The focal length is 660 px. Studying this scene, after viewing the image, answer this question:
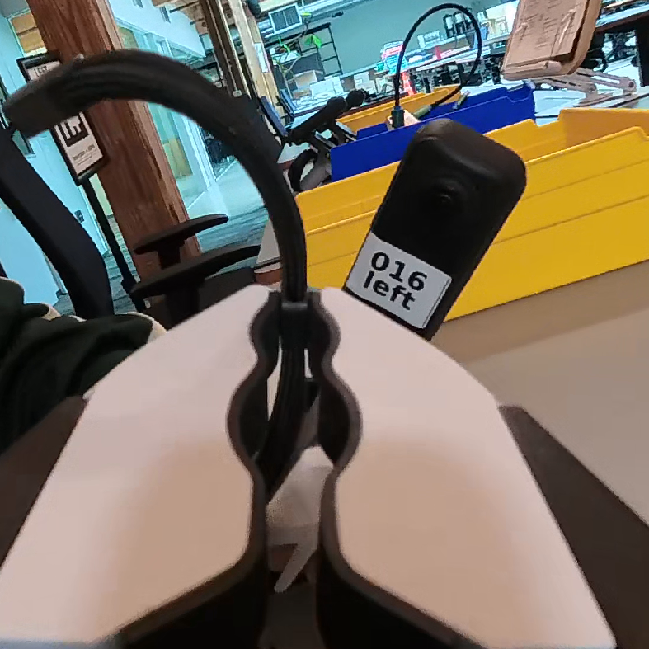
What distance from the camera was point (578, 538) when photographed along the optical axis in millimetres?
77

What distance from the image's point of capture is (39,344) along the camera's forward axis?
0.392 meters

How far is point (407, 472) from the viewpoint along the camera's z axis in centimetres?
8.5

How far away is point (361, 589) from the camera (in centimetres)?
7.0

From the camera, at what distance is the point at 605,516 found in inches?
3.17

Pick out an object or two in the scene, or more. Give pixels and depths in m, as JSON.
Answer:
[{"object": "strap", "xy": [242, 157], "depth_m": 0.114}]

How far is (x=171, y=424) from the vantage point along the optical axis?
0.298 ft

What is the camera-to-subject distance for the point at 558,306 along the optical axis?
48.6 centimetres

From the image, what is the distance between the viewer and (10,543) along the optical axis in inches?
2.86
